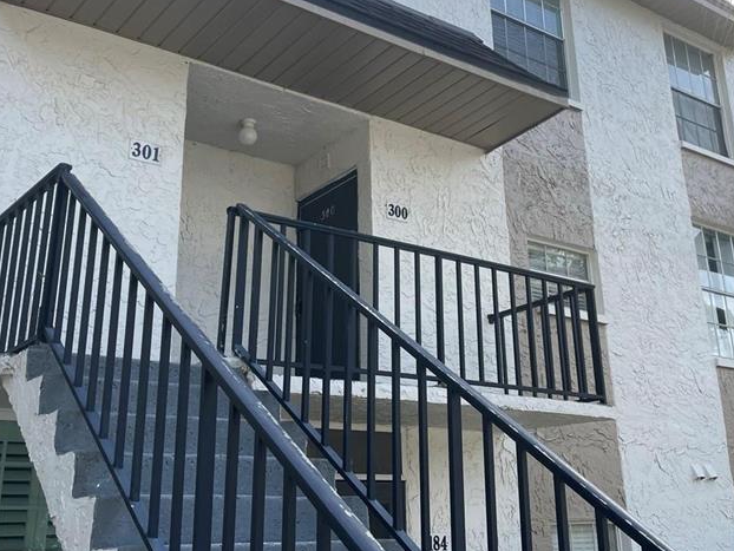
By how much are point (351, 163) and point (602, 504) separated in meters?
5.12

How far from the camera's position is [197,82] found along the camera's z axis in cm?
682

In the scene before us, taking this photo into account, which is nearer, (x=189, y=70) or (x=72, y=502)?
(x=72, y=502)

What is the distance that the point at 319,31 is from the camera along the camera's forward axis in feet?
20.3

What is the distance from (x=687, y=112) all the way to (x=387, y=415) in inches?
259

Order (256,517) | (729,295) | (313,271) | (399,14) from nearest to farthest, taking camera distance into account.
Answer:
(256,517)
(313,271)
(399,14)
(729,295)

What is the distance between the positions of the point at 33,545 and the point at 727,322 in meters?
7.85

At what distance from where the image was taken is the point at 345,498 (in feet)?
14.8

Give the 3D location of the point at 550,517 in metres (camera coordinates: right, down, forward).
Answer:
(1.56, 2.04, 7.40)

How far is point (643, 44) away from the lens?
1032 centimetres

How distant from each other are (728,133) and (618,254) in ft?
11.4

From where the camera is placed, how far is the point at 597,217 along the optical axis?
8.96 metres

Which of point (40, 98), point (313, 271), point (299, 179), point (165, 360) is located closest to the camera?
point (165, 360)

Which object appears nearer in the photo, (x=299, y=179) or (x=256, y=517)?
(x=256, y=517)

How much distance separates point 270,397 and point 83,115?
257 centimetres

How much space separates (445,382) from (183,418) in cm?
108

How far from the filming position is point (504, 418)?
3.35m

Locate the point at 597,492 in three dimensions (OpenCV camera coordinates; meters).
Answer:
(0.80, 0.75, 3.01)

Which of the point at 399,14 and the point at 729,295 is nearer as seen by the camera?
the point at 399,14

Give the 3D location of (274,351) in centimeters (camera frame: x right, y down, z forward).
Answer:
(-57, 47, 552)

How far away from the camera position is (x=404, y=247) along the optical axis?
5942mm

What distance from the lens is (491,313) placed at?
25.3ft

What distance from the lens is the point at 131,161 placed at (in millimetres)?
6182
